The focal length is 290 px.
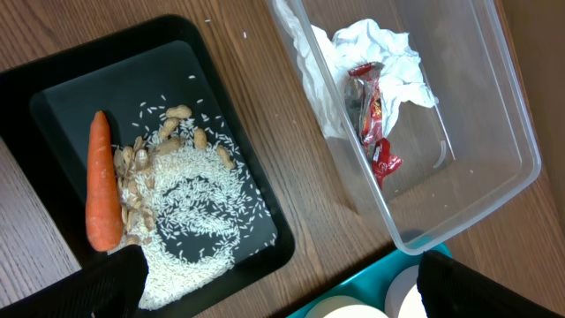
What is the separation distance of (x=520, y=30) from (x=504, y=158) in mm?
216

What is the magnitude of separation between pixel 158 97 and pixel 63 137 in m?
0.099

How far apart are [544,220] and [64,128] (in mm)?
654

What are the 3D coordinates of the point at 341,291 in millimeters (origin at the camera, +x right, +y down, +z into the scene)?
(72, 165, 358)

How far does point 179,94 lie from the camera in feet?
0.996

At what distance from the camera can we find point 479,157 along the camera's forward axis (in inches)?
13.99

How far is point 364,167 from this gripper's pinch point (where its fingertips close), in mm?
181

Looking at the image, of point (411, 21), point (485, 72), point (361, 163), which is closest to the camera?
point (361, 163)

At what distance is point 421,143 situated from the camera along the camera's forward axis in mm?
380

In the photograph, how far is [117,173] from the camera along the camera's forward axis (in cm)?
28.4

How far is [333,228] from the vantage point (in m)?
0.357

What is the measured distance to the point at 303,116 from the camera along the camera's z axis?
341mm

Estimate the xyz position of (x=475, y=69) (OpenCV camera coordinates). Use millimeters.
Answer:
(213, -101, 315)

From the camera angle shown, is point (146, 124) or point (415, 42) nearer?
point (146, 124)

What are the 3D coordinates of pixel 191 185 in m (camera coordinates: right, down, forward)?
(-0.100, 0.027, 0.310)

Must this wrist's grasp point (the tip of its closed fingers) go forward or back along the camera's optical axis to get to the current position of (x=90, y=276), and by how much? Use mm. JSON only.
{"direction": "back", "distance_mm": 25}

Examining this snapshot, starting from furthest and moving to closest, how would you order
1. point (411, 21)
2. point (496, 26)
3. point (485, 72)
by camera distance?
point (411, 21), point (485, 72), point (496, 26)

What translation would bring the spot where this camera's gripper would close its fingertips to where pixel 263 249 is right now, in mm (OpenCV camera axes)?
(-23, 70, 239)

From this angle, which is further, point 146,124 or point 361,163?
point 146,124

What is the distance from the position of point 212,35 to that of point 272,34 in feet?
0.220

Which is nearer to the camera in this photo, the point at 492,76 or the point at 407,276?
the point at 492,76

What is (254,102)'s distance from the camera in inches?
12.86

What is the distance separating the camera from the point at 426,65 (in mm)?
369

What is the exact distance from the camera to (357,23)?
332 millimetres

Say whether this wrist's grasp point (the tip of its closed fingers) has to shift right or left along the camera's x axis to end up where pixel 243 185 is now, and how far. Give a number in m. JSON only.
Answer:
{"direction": "left", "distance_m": 0.045}

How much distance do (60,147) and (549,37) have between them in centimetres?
59.7

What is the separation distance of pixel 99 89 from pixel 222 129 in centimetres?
12.8
